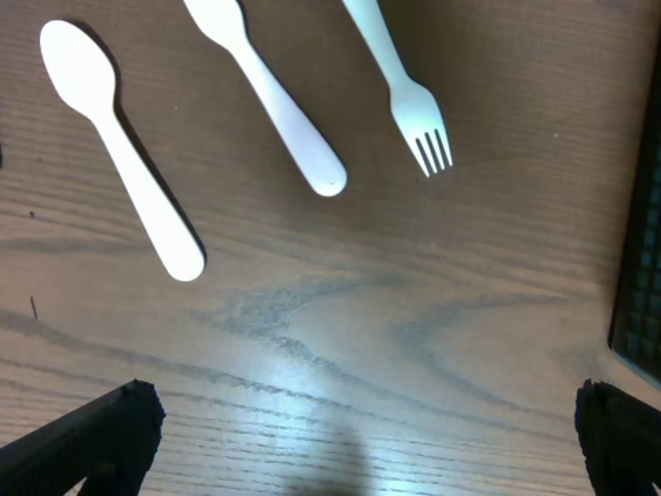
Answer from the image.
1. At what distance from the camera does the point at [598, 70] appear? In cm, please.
26.1 centimetres
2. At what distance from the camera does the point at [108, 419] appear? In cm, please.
8.4 centimetres
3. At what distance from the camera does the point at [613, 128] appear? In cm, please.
26.2 centimetres
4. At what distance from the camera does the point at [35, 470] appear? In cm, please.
6.7 centimetres
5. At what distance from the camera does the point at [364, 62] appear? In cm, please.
26.5 centimetres
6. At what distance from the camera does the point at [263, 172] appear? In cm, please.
26.9 centimetres
